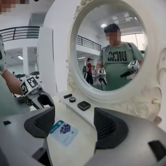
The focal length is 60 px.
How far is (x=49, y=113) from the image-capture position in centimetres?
6.3

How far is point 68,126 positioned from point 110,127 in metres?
0.338

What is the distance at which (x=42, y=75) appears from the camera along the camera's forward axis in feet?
2.596

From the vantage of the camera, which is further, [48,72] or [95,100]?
[48,72]

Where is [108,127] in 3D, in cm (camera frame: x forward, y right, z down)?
(5.8, 3.3, 5.4)

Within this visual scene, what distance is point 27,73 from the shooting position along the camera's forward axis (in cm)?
189.2

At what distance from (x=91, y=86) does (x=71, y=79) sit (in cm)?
19.7

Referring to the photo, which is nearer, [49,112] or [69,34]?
[49,112]

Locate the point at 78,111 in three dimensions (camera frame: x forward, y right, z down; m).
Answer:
(0.321, -0.022, 0.170)

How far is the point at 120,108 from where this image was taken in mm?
245

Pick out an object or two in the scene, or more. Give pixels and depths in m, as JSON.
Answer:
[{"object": "sachet", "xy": [64, 132], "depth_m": 0.249}]

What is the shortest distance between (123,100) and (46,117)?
0.280 metres

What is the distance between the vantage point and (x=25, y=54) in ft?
5.415

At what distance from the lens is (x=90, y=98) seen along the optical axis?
1.215ft

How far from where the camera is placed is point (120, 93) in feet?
0.756

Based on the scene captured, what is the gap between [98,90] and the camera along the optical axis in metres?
0.351

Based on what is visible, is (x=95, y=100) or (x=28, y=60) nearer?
(x=95, y=100)

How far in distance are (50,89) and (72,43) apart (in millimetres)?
874
